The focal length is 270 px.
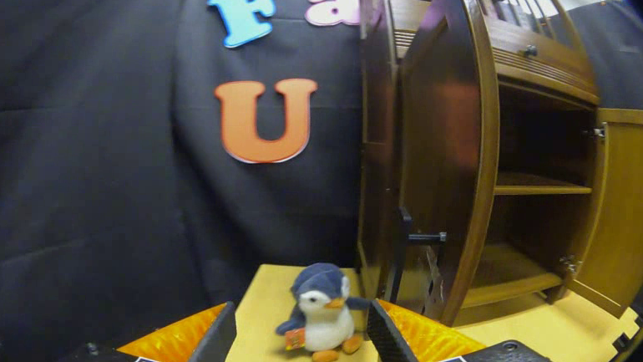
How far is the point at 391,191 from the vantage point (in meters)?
0.400

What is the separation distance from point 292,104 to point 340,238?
505mm

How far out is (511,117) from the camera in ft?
2.187

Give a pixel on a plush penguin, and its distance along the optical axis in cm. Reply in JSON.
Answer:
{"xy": [321, 312], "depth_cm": 39.1}

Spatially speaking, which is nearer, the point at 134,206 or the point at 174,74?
the point at 134,206

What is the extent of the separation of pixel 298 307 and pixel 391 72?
0.467m

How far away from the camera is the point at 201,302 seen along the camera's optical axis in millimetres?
741

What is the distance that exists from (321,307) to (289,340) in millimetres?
105

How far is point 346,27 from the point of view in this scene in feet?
2.489

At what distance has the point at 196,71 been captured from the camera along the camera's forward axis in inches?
27.32

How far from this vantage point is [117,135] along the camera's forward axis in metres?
0.477

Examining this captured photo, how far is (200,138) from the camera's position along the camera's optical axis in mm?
730

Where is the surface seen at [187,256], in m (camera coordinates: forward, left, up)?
(0.701, 0.402, -0.255)

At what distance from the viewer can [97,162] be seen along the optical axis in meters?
0.426

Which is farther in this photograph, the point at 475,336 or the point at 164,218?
the point at 164,218

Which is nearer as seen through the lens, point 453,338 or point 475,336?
point 453,338

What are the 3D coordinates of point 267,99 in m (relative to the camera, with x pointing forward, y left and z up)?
(0.769, 0.162, 0.284)

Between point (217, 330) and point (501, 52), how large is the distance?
546 millimetres
